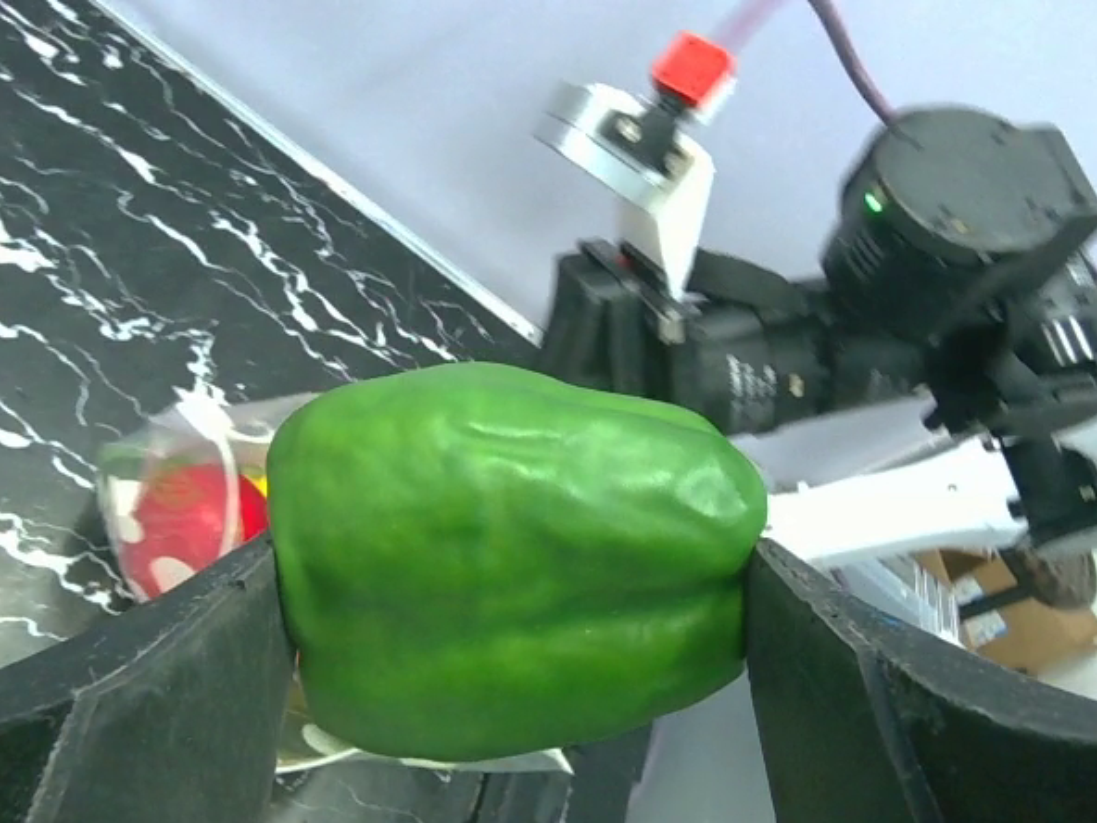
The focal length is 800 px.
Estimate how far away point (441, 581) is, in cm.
12.4
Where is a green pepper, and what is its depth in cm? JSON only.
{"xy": [517, 514], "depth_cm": 12.2}
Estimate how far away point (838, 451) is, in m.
0.837
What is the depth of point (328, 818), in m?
0.472
